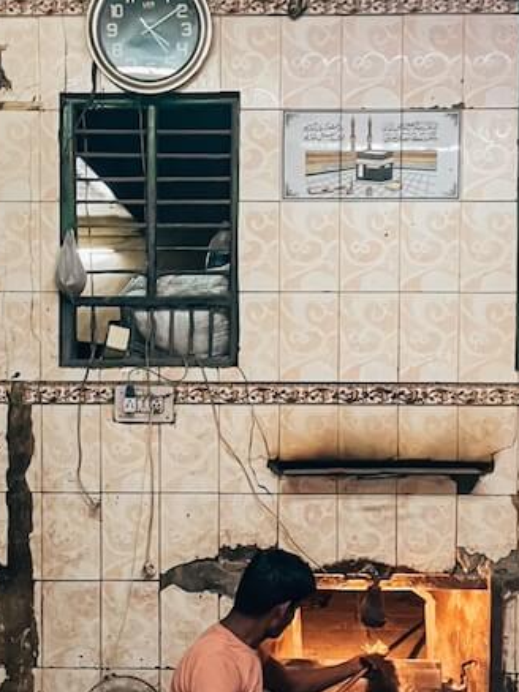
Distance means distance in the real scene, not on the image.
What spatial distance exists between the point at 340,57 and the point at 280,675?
3043mm

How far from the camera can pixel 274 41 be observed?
5889 mm

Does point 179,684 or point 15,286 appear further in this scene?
point 15,286

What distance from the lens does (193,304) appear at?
19.2 feet

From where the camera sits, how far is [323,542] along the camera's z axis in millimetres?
5726

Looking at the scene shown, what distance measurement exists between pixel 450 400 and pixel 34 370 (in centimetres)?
211

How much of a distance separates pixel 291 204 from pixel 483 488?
1.72 meters

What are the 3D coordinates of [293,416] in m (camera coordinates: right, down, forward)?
(0.17, 0.36, 5.79)

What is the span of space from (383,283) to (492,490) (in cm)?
118

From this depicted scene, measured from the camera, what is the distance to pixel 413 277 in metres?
5.82

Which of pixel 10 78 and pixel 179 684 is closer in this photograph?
pixel 179 684

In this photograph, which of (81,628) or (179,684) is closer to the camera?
(179,684)

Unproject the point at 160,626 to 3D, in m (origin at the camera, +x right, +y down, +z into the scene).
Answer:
(-0.50, 1.43, 5.72)

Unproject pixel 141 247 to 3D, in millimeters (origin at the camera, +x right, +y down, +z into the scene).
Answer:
(-680, -559, 6753)

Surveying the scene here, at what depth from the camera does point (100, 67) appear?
590cm

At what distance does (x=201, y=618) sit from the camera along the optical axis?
5.71 m

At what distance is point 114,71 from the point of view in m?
5.87

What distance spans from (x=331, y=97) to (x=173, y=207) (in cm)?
101

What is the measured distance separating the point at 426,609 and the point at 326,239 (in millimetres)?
1977

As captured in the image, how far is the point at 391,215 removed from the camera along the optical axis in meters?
5.84

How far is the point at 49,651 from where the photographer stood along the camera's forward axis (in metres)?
5.73
